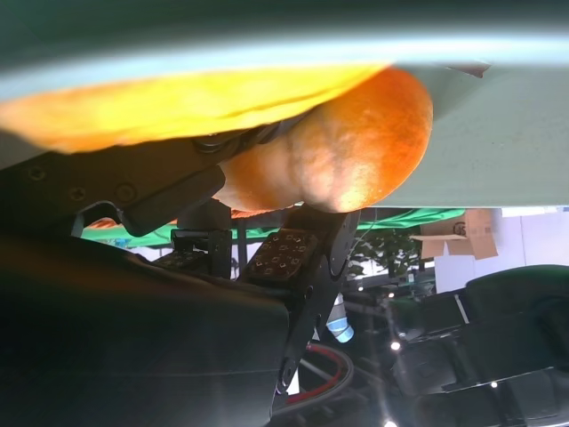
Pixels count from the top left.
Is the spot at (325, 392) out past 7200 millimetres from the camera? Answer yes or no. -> No.
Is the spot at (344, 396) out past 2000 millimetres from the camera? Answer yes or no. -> Yes.
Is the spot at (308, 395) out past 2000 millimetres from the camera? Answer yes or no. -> Yes.
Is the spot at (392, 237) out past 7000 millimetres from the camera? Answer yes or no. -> No.
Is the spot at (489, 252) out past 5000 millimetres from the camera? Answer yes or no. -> No.
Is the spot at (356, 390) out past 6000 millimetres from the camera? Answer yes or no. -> No.
